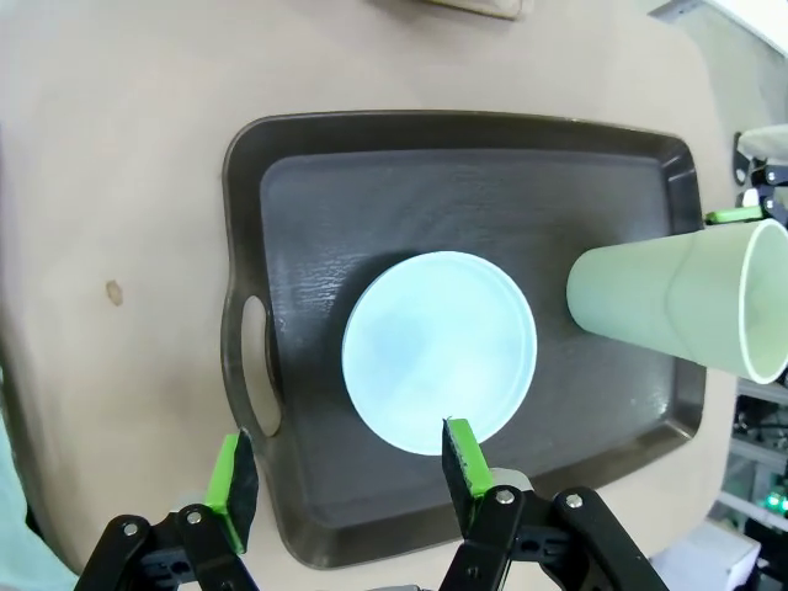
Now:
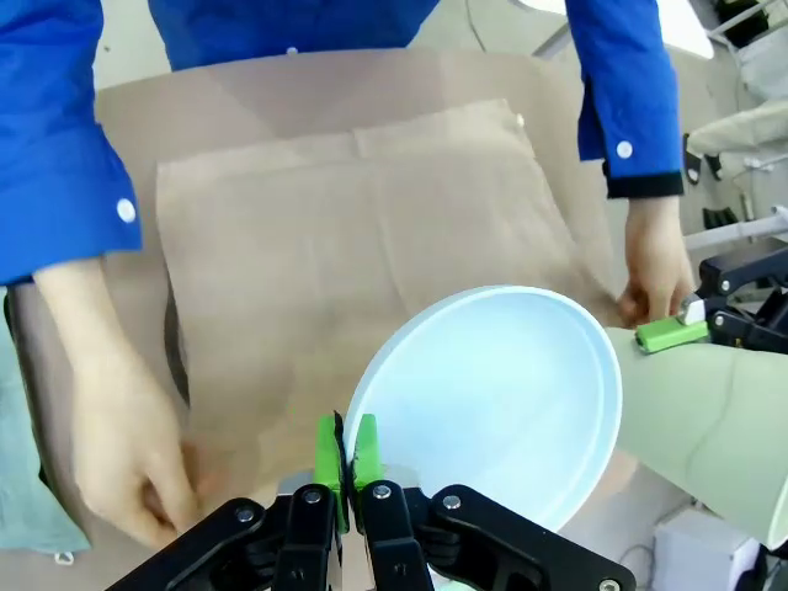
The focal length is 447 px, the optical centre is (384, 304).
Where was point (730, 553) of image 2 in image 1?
[728, 567]
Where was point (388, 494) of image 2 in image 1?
on the gripper
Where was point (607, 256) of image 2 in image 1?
hidden
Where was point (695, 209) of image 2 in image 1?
hidden
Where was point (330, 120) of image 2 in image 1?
[469, 52]
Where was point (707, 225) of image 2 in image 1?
hidden
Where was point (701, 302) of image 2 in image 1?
moved
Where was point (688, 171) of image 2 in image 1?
[737, 171]
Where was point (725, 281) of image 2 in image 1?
moved
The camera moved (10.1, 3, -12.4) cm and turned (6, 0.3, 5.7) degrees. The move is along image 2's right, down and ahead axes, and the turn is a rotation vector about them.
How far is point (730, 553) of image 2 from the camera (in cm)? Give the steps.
Same point in image 1: (728, 567)
Lens distortion: too large to triangulate
Estimated depth ~ 117.3 cm
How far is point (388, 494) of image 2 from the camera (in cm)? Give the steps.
Same point in image 1: it moves with the camera, so can't triangulate
Estimated depth ~ 10.4 cm
